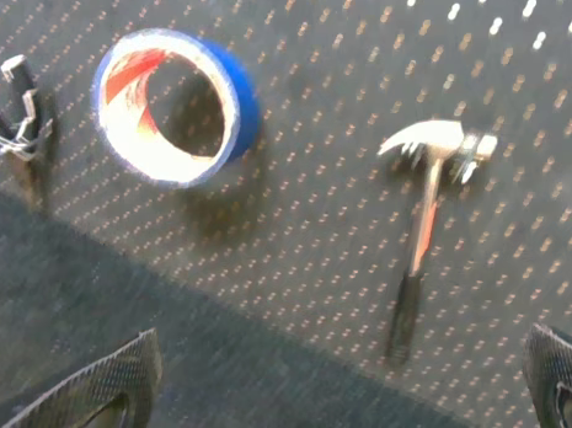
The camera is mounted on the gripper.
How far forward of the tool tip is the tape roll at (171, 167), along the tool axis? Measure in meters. Looks like 0.196 meters.
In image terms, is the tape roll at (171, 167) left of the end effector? Yes
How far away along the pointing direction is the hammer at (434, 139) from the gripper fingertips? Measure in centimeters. 17.7 centimeters or so.
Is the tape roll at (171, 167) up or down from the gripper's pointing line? Shift down.
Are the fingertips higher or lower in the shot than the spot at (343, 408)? The fingertips are higher in the shot.
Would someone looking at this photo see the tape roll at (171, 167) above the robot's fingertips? Yes.
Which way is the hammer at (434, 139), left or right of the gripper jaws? The answer is right.
